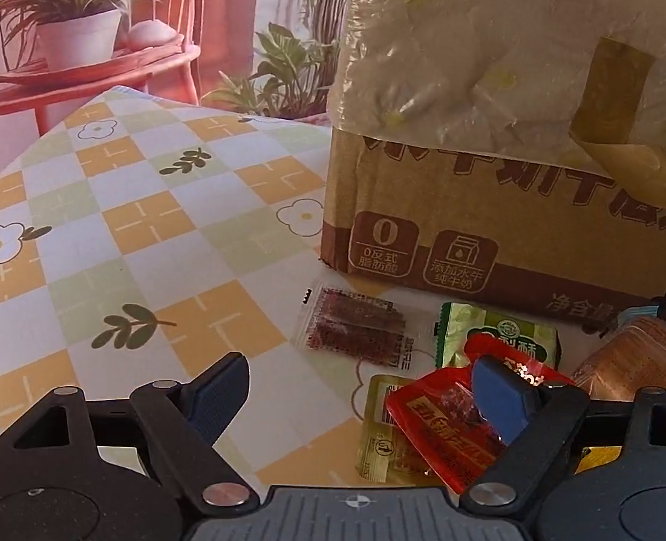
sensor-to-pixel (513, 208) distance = 215 millimeters
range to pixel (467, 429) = 197 millimeters
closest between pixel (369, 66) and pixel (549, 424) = pixel (549, 424)
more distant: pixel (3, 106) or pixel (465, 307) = pixel (3, 106)
